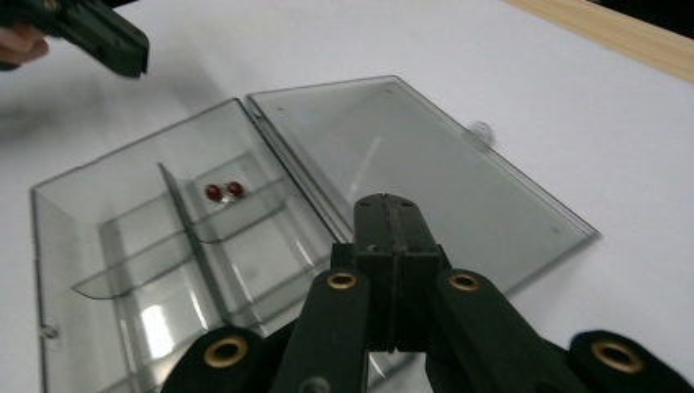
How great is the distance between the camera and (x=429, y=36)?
0.32 metres

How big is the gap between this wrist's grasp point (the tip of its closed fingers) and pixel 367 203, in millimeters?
16

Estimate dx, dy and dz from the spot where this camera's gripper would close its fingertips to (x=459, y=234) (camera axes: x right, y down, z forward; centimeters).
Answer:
(5.5, 1.5, 8.8)

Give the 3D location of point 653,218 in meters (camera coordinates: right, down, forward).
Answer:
(0.169, 0.012, 0.194)

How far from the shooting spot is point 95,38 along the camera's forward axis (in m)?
0.20

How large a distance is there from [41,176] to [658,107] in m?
0.45

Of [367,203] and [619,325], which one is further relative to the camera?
[619,325]

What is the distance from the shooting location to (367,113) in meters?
0.27

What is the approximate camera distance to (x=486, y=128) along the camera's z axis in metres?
0.25

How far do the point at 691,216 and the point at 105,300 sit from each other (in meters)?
0.33

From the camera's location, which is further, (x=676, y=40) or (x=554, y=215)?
(x=676, y=40)

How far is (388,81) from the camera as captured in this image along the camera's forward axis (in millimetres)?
290

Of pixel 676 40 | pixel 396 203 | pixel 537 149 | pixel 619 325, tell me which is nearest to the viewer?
pixel 396 203

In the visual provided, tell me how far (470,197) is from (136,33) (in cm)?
22.7

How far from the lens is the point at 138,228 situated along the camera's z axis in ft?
0.74

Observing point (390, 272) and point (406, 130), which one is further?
point (406, 130)

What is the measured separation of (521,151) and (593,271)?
0.09m

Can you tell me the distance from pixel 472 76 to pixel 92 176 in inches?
10.73

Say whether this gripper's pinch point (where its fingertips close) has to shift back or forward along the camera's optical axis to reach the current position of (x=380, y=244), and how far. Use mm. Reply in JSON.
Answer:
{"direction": "back", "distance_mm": 36}

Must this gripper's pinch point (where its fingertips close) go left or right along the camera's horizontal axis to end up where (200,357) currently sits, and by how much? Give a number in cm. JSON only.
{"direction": "left", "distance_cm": 3.0}

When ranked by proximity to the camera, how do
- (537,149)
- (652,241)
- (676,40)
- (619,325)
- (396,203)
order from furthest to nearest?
1. (676,40)
2. (537,149)
3. (652,241)
4. (619,325)
5. (396,203)

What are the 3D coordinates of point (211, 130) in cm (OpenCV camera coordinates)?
(-8.5, -4.2, 22.5)

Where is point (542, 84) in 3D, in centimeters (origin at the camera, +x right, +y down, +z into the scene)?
(15.0, -8.6, 27.0)

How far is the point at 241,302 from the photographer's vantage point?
188 millimetres

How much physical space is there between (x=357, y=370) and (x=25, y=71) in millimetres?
486

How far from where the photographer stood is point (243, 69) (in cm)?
32.3

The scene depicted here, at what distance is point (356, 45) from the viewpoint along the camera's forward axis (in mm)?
327
